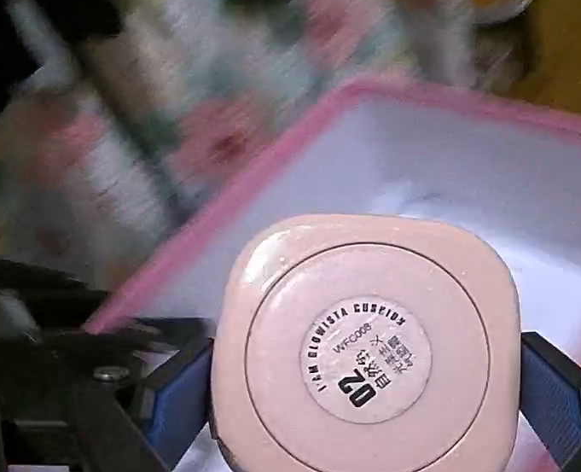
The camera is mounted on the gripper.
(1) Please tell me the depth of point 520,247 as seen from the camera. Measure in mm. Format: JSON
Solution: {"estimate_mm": 355}
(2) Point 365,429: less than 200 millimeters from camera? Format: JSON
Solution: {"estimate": true}
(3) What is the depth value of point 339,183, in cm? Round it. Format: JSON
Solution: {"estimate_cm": 38}
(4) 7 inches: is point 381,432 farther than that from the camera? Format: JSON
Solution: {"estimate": false}
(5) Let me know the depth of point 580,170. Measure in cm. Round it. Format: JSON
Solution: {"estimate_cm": 28}
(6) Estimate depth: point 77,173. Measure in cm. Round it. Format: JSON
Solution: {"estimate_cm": 90}
